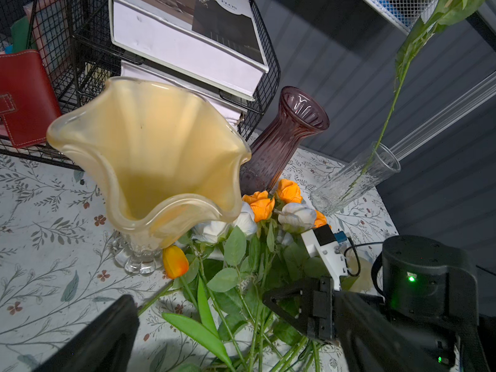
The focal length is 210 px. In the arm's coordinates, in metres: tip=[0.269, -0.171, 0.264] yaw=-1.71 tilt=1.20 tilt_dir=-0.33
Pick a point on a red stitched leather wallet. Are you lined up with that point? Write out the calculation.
Red stitched leather wallet: at (12, 75)
Where the gripper would land if lowered straight down: (154, 346)
Error right in the picture ≈ -0.250 m
Error up in the picture ≈ 0.250 m
Picture right, in the arm's axes = (cos(yaw), sin(yaw)) = (cos(-1.71), sin(-1.71)) = (-0.139, -0.990)
Picture up, in the arm's axes = (-sin(yaw), cos(yaw)) = (0.990, -0.139)
Move = error right × picture right + error up × picture up = -0.250 × (-0.139, -0.990) + 0.250 × (0.990, -0.139) = (0.282, 0.213) m
Target = tip + move = (0.269, -0.171) + (0.282, 0.213) = (0.551, 0.042) m
Distance to move = √(0.282² + 0.213²) = 0.353 m
Lined up (within 0.02 m)? 0.353 ≥ 0.02, so no
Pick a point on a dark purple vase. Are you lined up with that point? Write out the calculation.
Dark purple vase: at (300, 120)
Where the gripper would land if lowered straight down: (154, 346)
Error right in the picture ≈ 0.125 m
Error up in the picture ≈ 0.252 m
Picture right, in the arm's axes = (cos(yaw), sin(yaw)) = (cos(-1.71), sin(-1.71)) = (-0.139, -0.990)
Picture up, in the arm's axes = (-sin(yaw), cos(yaw)) = (0.990, -0.139)
Move = error right × picture right + error up × picture up = 0.125 × (-0.139, -0.990) + 0.252 × (0.990, -0.139) = (0.232, -0.159) m
Target = tip + move = (0.269, -0.171) + (0.232, -0.159) = (0.501, -0.330) m
Distance to move = √(0.232² + (-0.159)²) = 0.281 m
Lined up (within 0.02 m)? 0.281 ≥ 0.02, so no
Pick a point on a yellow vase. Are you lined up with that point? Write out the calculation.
Yellow vase: at (161, 152)
Where the gripper would land if lowered straight down: (154, 346)
Error right in the picture ≈ -0.052 m (measured parallel to the ground, though from here the point appears right of the landing spot)
Error up in the picture ≈ 0.155 m
Picture right, in the arm's axes = (cos(yaw), sin(yaw)) = (cos(-1.71), sin(-1.71)) = (-0.139, -0.990)
Picture up, in the arm's axes = (-sin(yaw), cos(yaw)) = (0.990, -0.139)
Move = error right × picture right + error up × picture up = -0.052 × (-0.139, -0.990) + 0.155 × (0.990, -0.139) = (0.161, 0.030) m
Target = tip + move = (0.269, -0.171) + (0.161, 0.030) = (0.430, -0.141) m
Distance to move = √(0.161² + 0.030²) = 0.164 m
Lined up (within 0.02 m)? 0.164 ≥ 0.02, so no
